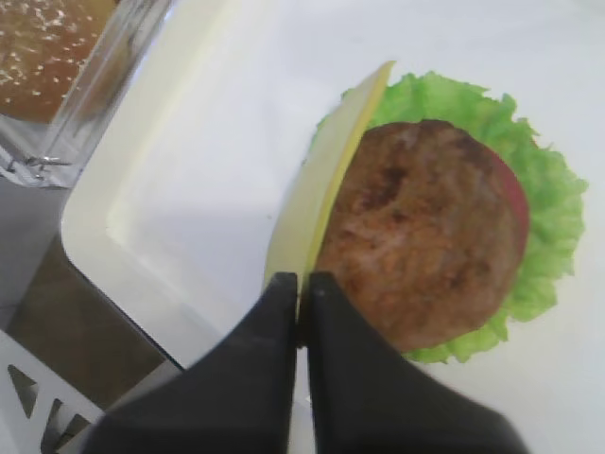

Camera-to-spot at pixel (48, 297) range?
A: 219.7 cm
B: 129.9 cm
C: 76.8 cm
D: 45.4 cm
B: 129.9 cm
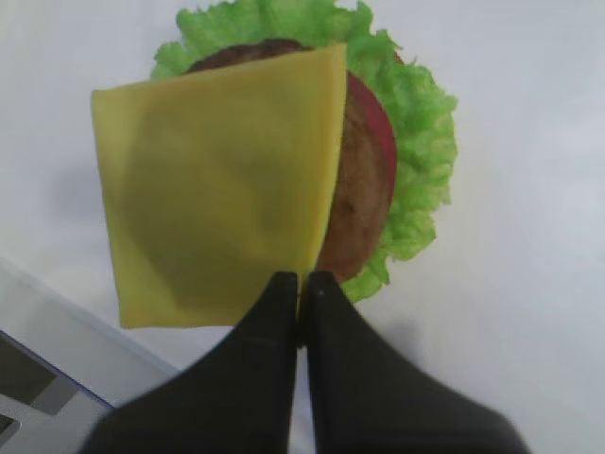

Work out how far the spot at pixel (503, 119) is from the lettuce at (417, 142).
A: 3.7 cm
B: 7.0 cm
A: 3.7 cm
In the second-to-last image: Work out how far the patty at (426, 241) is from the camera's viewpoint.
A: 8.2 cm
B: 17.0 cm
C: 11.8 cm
B: 17.0 cm
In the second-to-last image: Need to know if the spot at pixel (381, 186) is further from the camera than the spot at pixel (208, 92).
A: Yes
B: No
B: No
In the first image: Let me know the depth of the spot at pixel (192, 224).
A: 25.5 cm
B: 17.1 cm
A: 25.5 cm
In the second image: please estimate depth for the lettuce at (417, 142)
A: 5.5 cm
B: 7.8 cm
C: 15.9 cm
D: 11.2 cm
C: 15.9 cm
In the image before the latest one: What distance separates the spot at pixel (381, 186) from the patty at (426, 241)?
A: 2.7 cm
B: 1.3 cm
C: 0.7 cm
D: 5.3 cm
A: 2.7 cm
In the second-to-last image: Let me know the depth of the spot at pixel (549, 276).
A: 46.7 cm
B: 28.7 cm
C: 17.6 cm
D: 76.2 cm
C: 17.6 cm
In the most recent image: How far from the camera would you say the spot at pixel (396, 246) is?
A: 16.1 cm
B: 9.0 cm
A: 16.1 cm
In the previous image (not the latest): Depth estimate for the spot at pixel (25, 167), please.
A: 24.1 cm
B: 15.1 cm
A: 24.1 cm
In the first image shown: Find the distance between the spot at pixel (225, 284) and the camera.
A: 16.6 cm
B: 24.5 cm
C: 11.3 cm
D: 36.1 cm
B: 24.5 cm
